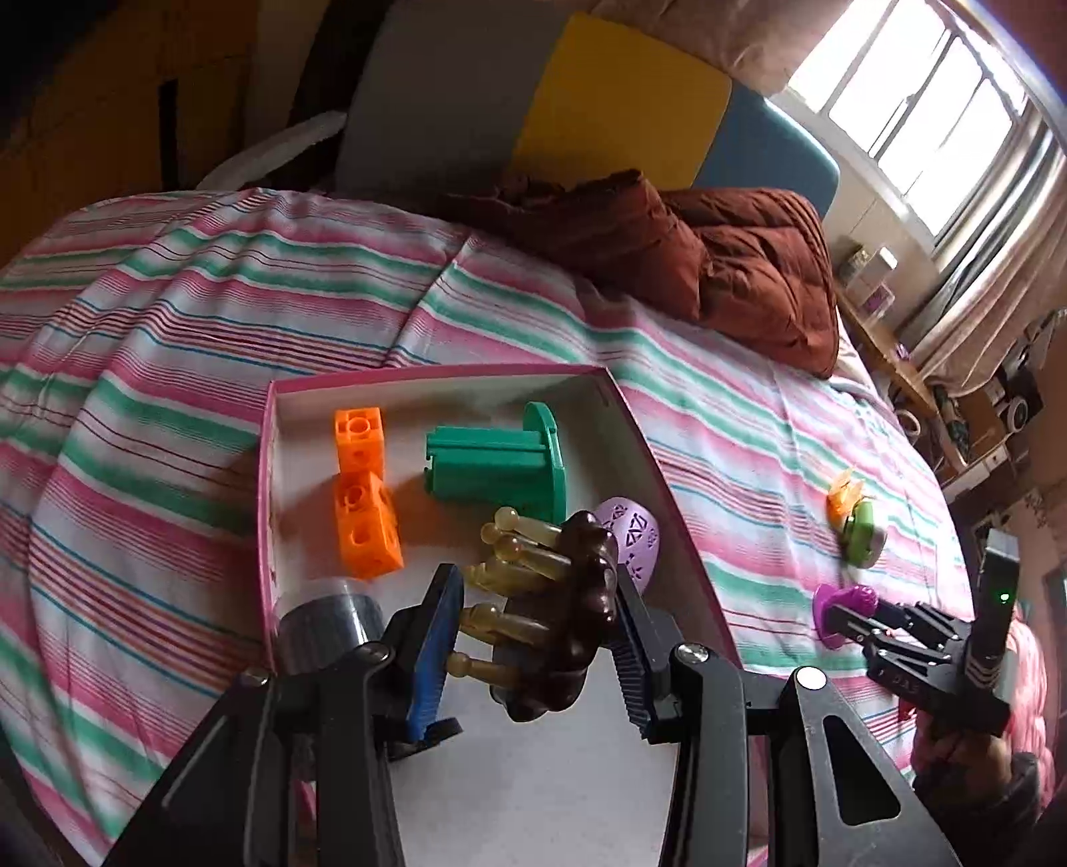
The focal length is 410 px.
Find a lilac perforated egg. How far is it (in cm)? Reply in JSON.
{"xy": [627, 519], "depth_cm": 18.7}
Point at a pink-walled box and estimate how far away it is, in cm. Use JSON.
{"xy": [568, 787], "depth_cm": 13.8}
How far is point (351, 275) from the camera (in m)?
0.256
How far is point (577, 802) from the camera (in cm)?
13.4
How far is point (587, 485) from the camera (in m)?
0.222
